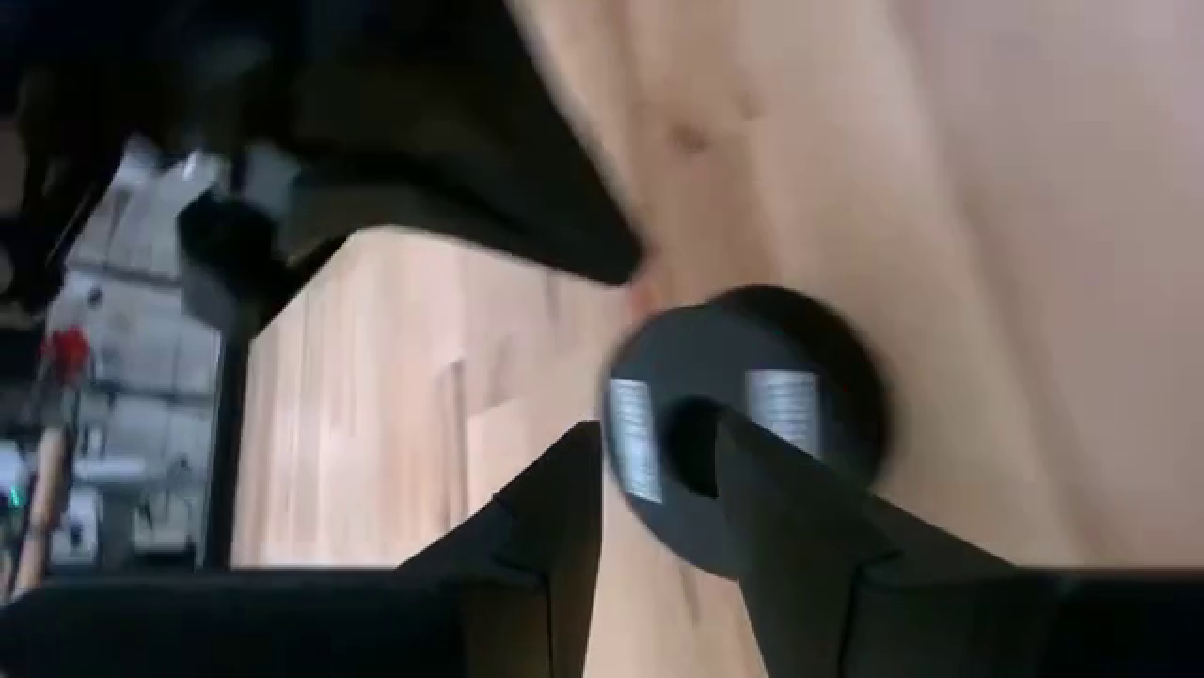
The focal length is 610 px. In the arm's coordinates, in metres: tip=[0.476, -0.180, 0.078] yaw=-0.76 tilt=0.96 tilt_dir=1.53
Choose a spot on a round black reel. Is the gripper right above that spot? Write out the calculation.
Round black reel: pixel (759, 355)
Going straight down, the gripper lands at: (842, 481)
Gap right in the image ≈ 0.001 m
Gap up in the image ≈ 0.026 m
Image right, in the arm's axes = (cos(yaw), sin(yaw)) = (cos(-0.76), sin(-0.76)) = (0.725, -0.689)
Image up, in the arm's axes = (-sin(yaw), cos(yaw)) = (0.689, 0.725)
Move = gap right * image right + gap up * image up = 0.001 * (0.725, -0.689) + 0.026 * (0.689, 0.725) = (0.019, 0.018) m
New position = tip + move = (0.476, -0.180) + (0.019, 0.018) = (0.495, -0.162) m
Distance to move = sqrt(0.019^2 + 0.018^2) = 0.026 m
Lined up (within 0.02 m)? 0.026 >= 0.02, so no
